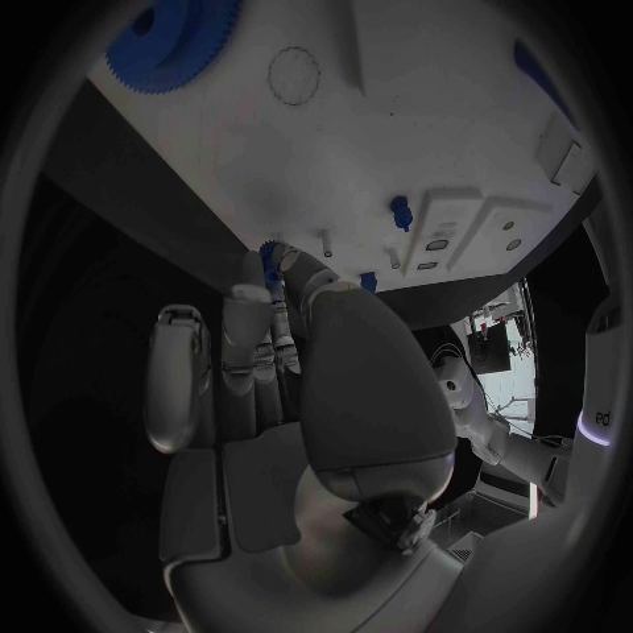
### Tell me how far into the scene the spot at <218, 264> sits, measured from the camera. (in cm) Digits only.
18.5

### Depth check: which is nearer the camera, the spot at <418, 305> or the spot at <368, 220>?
spot at <368, 220>

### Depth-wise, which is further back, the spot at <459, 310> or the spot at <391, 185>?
spot at <459, 310>

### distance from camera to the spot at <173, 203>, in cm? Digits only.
10.2

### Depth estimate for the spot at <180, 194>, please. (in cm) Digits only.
9.7

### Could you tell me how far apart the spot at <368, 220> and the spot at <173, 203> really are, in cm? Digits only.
16.2

